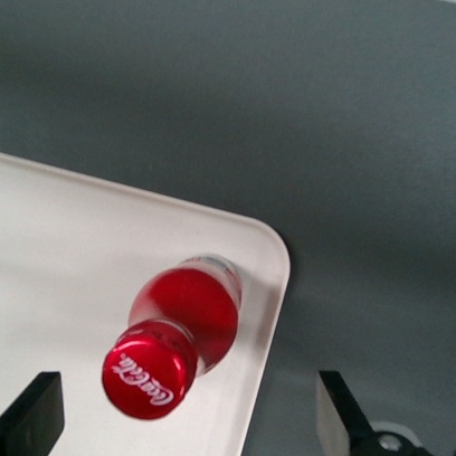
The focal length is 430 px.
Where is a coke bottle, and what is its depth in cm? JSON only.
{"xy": [180, 332], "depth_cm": 16.1}
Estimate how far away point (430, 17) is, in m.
0.320
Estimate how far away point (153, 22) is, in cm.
33.2
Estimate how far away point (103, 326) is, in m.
0.330
